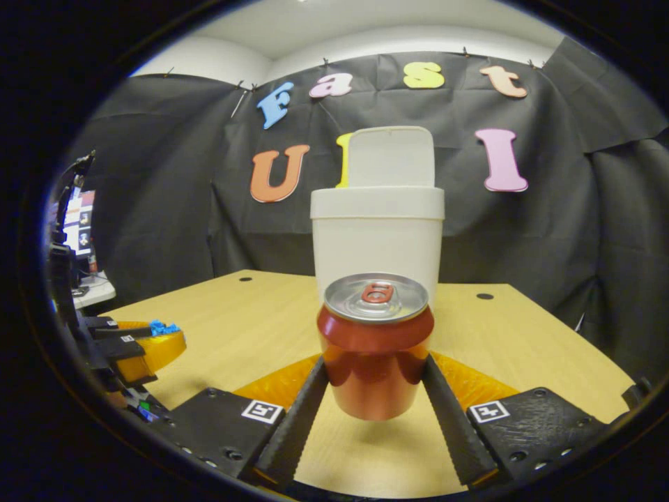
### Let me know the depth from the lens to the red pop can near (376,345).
0.090 m

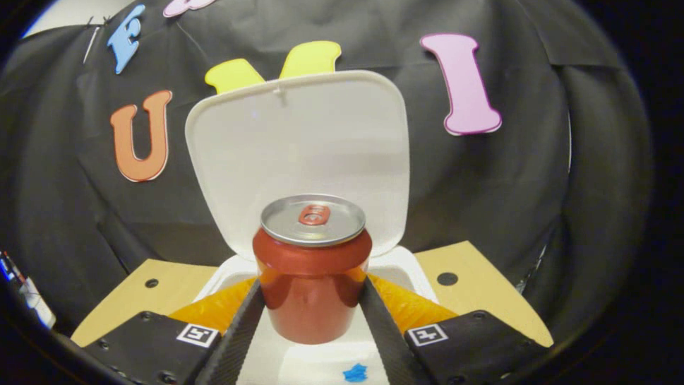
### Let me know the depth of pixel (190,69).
0.425 m

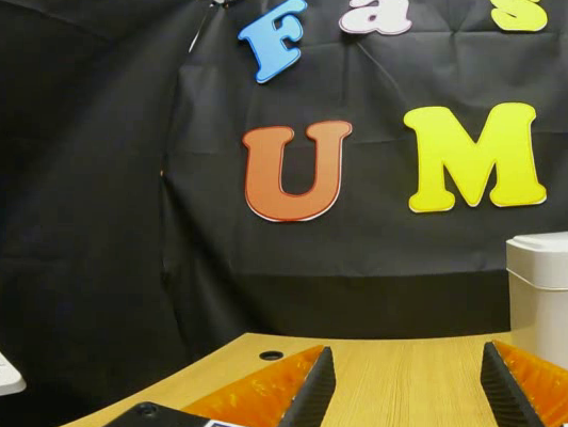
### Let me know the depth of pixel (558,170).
0.554 m

